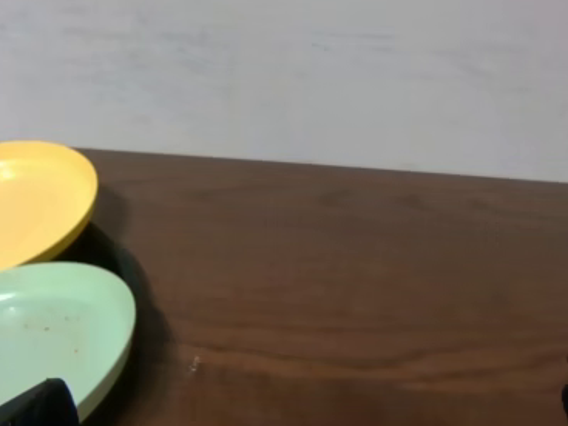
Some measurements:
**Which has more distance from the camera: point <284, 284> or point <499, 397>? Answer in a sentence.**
Point <284, 284> is further away.

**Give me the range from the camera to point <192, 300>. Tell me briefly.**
Approximately 15.2 inches.

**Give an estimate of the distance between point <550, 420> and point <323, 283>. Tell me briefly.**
About 7.4 inches, straight-line.

